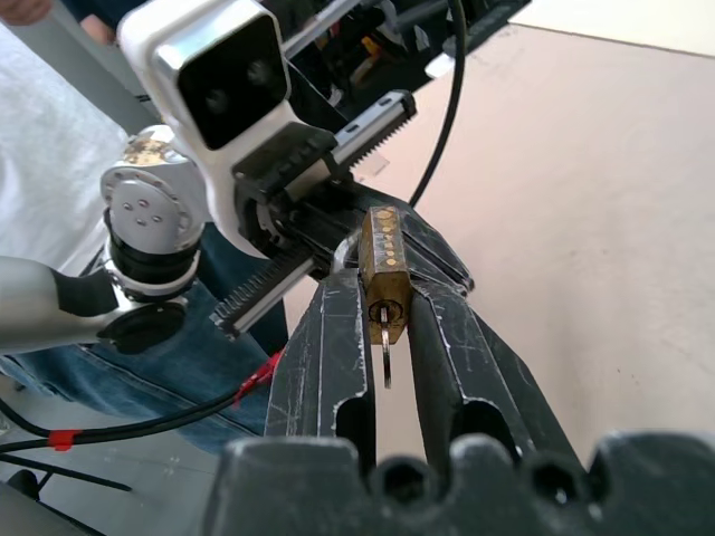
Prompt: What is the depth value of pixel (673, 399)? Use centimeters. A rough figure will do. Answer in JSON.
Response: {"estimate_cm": 19}

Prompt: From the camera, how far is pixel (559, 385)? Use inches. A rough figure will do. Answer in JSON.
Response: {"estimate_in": 9}

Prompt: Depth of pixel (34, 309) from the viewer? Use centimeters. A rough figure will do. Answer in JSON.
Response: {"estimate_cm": 27}

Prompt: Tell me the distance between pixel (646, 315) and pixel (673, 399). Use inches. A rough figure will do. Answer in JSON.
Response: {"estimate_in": 2}

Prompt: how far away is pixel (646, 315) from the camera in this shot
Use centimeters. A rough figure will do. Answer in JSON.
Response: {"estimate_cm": 22}

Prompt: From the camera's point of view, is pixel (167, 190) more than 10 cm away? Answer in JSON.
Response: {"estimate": true}

